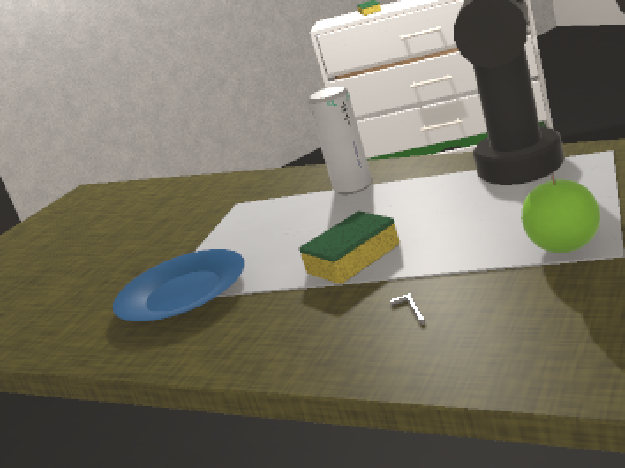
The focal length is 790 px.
which is deeper the can at (339,140) or the sponge at (350,246)
Answer:
can
which is deeper pixel (555,237) or the plate at (179,285)
Answer:
plate at (179,285)
which is deeper pixel (336,186) or pixel (466,105)
Answer:
pixel (466,105)
which is deeper pixel (334,276) or pixel (361,45)
Answer:
pixel (361,45)
